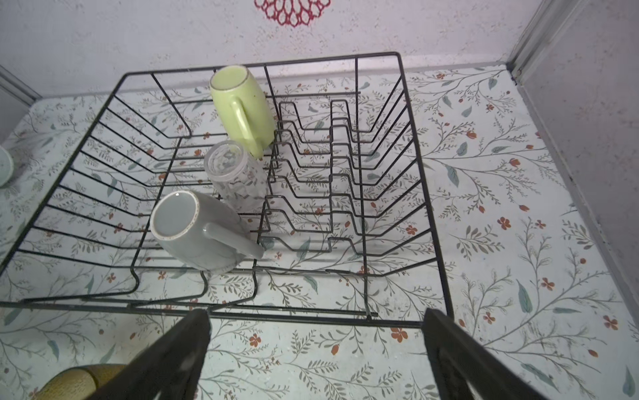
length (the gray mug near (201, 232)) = 0.119 m
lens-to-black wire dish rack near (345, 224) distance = 0.342 m
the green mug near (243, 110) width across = 0.074 m
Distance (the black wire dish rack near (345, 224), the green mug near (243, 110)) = 0.215 m
